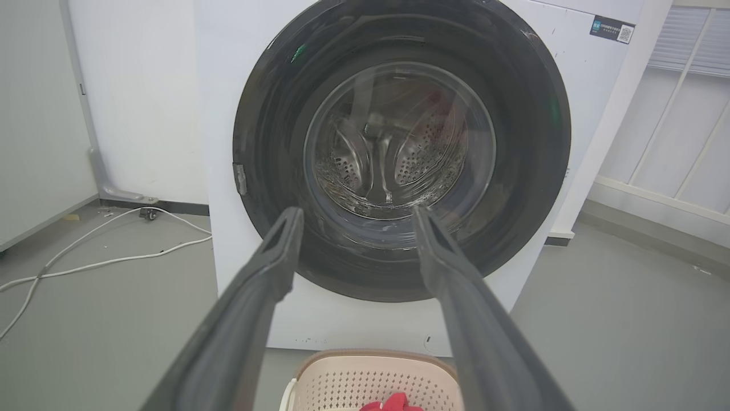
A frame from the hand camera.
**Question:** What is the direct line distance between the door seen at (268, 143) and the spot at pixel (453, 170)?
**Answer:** Just about 31.4 cm.

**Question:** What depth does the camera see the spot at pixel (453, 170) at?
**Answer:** The depth is 50.0 cm.

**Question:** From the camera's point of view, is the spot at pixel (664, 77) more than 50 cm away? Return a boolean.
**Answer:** true

